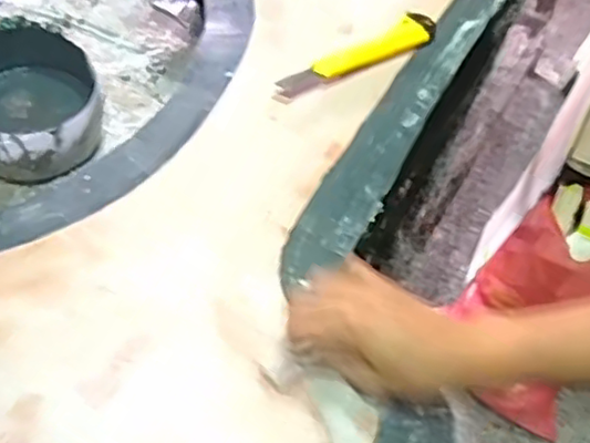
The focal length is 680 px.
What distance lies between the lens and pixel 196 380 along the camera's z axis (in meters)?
0.49

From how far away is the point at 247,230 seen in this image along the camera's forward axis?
583 millimetres

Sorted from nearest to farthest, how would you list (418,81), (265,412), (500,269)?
(265,412), (418,81), (500,269)

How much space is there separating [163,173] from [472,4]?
0.39 meters

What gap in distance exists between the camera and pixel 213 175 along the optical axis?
0.62m

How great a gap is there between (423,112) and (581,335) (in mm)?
319

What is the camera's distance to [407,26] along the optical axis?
0.73 m

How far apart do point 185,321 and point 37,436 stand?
14.0cm

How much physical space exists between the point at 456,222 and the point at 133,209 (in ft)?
4.13

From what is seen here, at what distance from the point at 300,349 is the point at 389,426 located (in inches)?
3.42

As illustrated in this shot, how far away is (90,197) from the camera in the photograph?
0.59 metres

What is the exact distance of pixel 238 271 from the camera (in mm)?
560

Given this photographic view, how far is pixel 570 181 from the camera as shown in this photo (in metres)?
1.25

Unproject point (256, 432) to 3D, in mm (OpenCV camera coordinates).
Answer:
(-28, 152, 471)

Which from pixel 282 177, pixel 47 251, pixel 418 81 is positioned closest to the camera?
pixel 47 251

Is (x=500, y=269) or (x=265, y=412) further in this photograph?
(x=500, y=269)

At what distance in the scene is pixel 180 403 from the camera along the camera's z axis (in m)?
0.48

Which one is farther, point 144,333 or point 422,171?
point 422,171

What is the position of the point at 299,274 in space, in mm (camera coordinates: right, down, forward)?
(2, 45, 560)

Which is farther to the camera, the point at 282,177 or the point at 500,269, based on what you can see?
the point at 500,269

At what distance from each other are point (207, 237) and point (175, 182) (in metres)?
0.07

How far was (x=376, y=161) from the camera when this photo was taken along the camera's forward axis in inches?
25.54

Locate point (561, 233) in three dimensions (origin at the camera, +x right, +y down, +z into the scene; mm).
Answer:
(449, 28, 1211)
